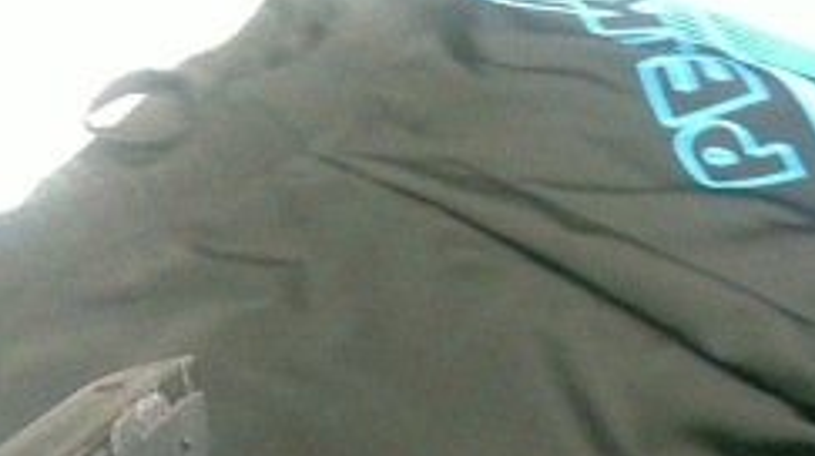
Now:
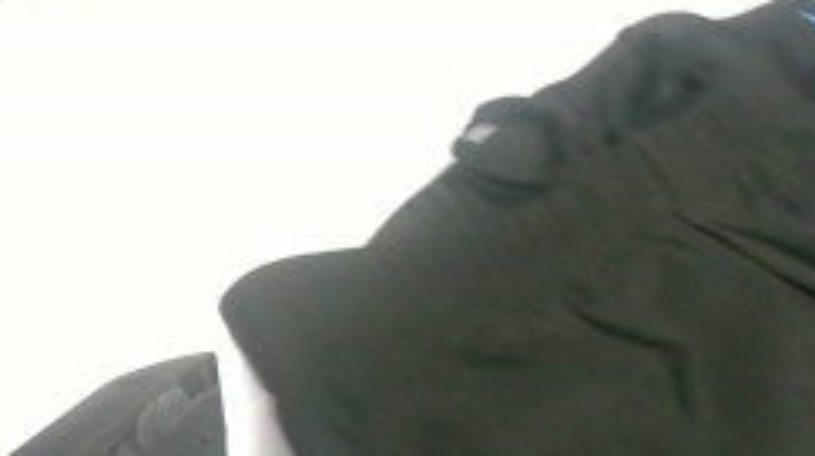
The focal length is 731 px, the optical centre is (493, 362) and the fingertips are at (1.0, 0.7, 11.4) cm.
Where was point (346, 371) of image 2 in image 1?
out of view
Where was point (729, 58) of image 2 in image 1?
[360, 5]
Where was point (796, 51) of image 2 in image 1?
out of view
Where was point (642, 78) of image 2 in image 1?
[277, 35]
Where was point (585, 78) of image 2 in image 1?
[232, 44]
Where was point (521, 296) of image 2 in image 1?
[141, 241]
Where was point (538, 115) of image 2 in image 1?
[177, 83]
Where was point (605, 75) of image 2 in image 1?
[249, 38]
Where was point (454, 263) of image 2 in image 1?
[81, 223]
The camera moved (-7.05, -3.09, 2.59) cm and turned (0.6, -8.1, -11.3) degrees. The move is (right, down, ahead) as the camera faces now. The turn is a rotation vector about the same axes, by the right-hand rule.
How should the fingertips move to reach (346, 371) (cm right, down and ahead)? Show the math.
Same point in image 1: out of view, so can't triangulate
Depth ≈ 18.0 cm
Right of the camera = (x - centre x) × depth / focal length = (346 - 493) × 18.0 / 731 = -3.6 cm
Down from the camera = (y - centre y) × depth / focal length = (371 - 362) × 18.0 / 731 = 0.2 cm
Offset = (right, down, depth) - fingertips = (-3.6, 0.2, 18.0) - (1.0, 0.7, 11.4) = (-4.6, -0.5, 6.6) cm
Between the fingers? no
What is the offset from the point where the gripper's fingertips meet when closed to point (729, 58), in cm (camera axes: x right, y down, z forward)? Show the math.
Same point in image 1: (360, 5)
Lens distortion: small
Corrected for the turn = (360, 5) rotated by (-0.6, 8.1, 11.3) degrees = (535, 9)
Parallax in x = 535 - 729 = -194 px
Pixels from centre = 535 - 493 = 42 px
Depth = (focal length × move right - pixels from centre × move ahead) / parallax = (731 × (-7.05) - 42 × 2.59) / (-194) = (-5153.55 - 108.78) / (-194) = -5262.33 / (-194) = 27.1 cm
Right of the camera = (x - centre x) × depth / focal length = (729 - 493) × 27.1 / 731 = 8.7 cm
Down from the camera = (y - centre y) × depth / focal length = (58 - 362) × 27.1 / 731 = -11.3 cm
Offset = (right, down, depth) - fingertips = (8.7, -11.3, 27.1) - (1.0, 0.7, 11.4) = (7.7, -12.0, 15.7) cm
Between the fingers? no
